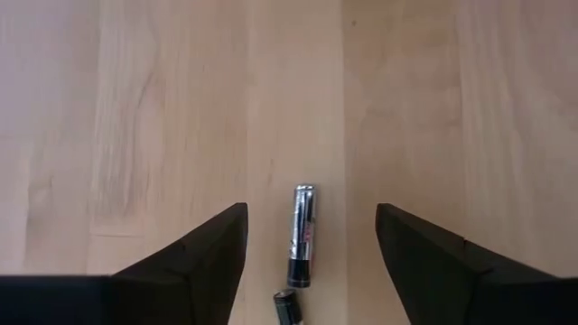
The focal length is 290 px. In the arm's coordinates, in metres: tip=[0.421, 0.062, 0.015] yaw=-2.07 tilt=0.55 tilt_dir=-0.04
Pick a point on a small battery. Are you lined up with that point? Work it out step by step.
Small battery: pixel (305, 192)
Where the gripper would land: (326, 214)
Gap right in the image ≈ -0.010 m
Gap up in the image ≈ 0.009 m
Image right, in the arm's axes = (cos(yaw), sin(yaw)) = (cos(-2.07), sin(-2.07)) = (-0.479, -0.878)
Image up, in the arm's axes = (-sin(yaw), cos(yaw)) = (0.878, -0.479)
Move = gap right × image right + gap up × image up = -0.010 × (-0.479, -0.878) + 0.009 × (0.878, -0.479) = (0.013, 0.004) m
Goal = tip + move = (0.421, 0.062) + (0.013, 0.004) = (0.434, 0.066) m
Length of the move = √(0.013² + 0.004²) = 0.014 m
Lined up (within 0.02 m)? 0.014 < 0.02, so yes
